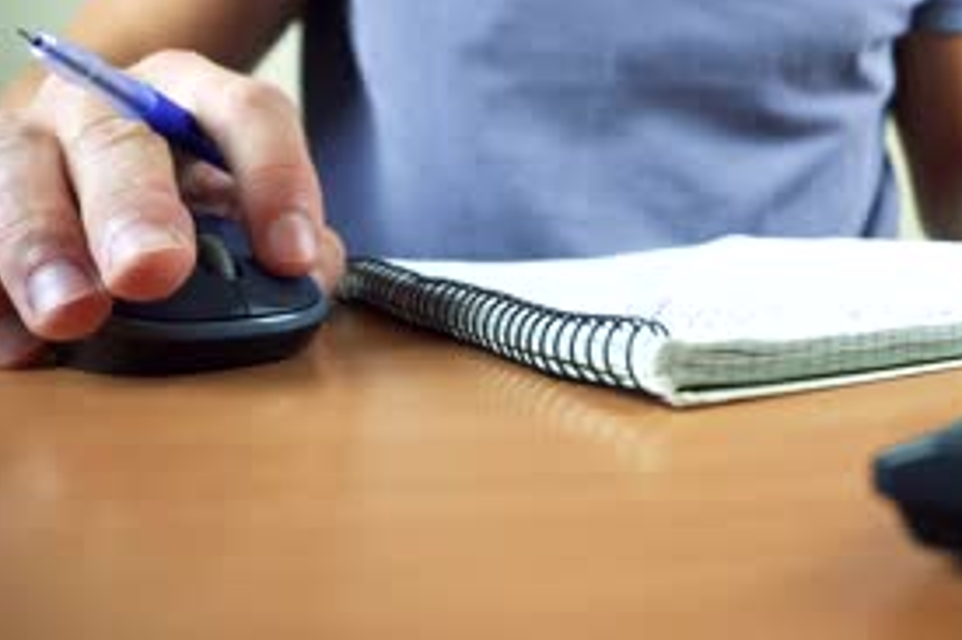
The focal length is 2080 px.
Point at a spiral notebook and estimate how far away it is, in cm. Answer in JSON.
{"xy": [767, 309], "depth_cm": 48.5}
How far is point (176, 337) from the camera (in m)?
0.480
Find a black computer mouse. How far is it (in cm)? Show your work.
Position in the image: (208, 316)
Edge pixels: (57, 361), (316, 285)
Size in the image = sqrt((316 - 57)**2 + (361 - 285)**2) = 270 px
True size ~ 6.4 cm
Depth = focal length * true size / size in the image = 2080 * 6.4 / 270 = 49.3 cm
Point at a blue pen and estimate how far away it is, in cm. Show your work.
Position in the image: (124, 96)
Edge pixels: (19, 29), (225, 162)
Size in the image = sqrt((225 - 19)**2 + (162 - 29)**2) = 245 px
True size ~ 6.1 cm
Depth = focal length * true size / size in the image = 2080 * 6.1 / 245 = 51.8 cm
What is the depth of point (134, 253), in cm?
46.7
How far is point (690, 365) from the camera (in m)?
0.451
